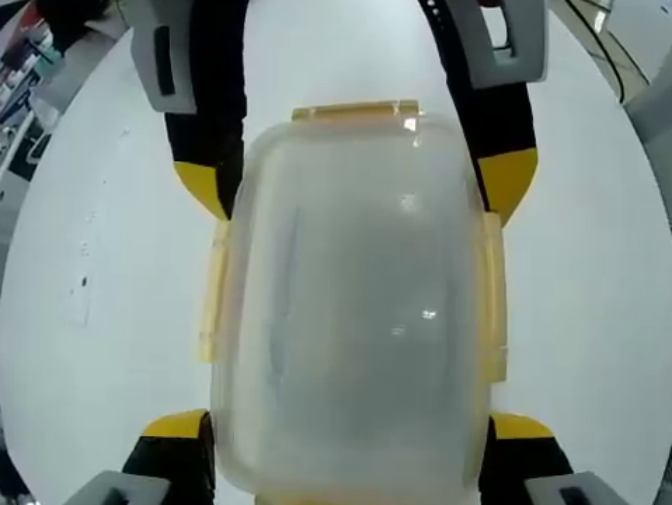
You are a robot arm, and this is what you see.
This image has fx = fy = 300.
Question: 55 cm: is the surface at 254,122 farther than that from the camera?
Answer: nope

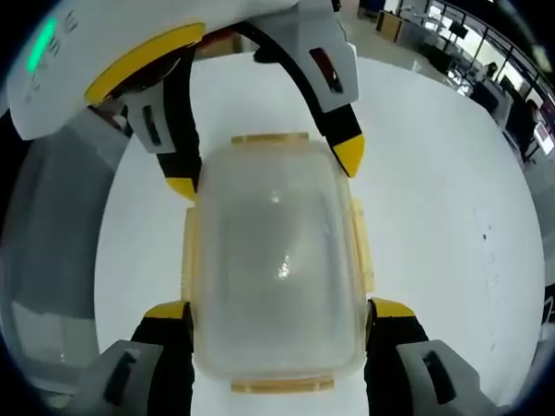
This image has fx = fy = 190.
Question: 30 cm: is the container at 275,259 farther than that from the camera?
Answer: nope

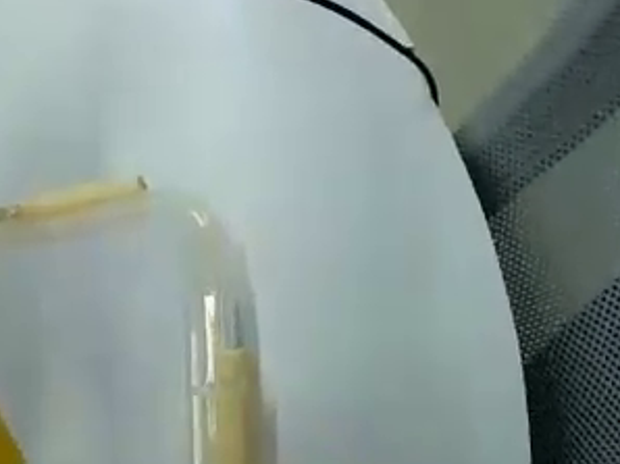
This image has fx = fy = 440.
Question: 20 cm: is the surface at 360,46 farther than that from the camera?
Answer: yep

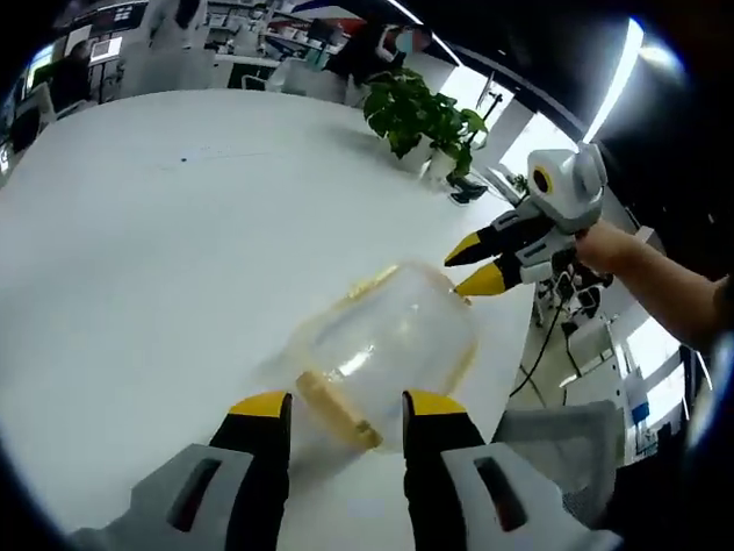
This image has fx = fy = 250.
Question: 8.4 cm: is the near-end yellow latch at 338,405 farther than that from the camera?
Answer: yep

